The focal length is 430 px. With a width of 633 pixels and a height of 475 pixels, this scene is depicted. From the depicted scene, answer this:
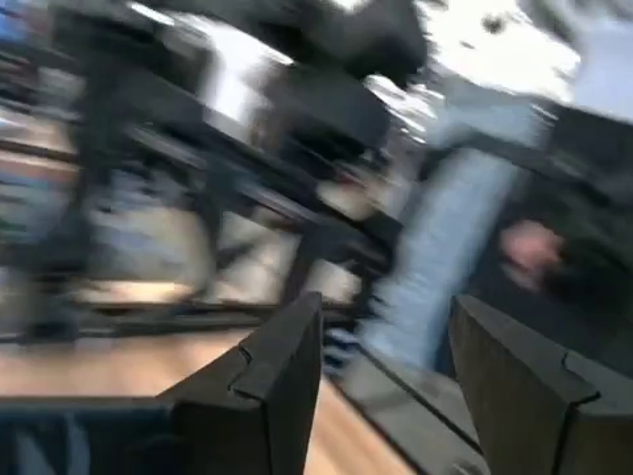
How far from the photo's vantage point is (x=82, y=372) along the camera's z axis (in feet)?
1.81

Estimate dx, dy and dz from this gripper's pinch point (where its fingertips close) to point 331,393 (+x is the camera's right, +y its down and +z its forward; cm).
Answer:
(0.7, 22.8, 56.7)

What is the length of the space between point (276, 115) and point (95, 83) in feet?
0.93

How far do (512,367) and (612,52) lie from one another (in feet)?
10.79

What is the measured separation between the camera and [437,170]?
3.341 ft

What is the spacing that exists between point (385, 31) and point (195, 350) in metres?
0.56

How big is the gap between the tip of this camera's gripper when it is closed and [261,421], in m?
0.06

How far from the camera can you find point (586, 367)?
6.4 cm

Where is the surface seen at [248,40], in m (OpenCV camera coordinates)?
(-0.051, -0.150, 0.329)

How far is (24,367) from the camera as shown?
0.53 meters

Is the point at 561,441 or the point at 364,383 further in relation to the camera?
the point at 364,383

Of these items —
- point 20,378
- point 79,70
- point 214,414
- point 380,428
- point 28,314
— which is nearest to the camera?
point 214,414

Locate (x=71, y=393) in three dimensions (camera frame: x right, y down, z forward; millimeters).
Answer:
(-284, 183, 514)

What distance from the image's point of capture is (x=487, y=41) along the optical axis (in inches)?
114.64

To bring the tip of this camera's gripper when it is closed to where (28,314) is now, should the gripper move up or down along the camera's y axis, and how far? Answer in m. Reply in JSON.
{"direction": "down", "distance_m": 0.078}

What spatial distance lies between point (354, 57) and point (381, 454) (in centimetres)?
50.8

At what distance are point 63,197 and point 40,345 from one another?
0.673 feet

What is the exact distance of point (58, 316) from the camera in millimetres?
583

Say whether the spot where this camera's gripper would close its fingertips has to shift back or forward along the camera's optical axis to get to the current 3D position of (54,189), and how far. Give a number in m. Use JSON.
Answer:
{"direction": "forward", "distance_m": 0.421}

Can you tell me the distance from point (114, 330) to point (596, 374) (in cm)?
69.0

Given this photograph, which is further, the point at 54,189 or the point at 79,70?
the point at 54,189

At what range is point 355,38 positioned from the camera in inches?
11.25

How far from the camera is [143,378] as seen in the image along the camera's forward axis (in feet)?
1.90

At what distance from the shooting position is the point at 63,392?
0.51 meters

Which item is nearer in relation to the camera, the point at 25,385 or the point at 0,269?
the point at 25,385

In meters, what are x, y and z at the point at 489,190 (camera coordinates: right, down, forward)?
(0.993, -0.268, 2.378)

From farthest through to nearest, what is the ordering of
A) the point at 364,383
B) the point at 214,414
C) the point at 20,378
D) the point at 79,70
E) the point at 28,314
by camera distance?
the point at 364,383 → the point at 28,314 → the point at 20,378 → the point at 79,70 → the point at 214,414
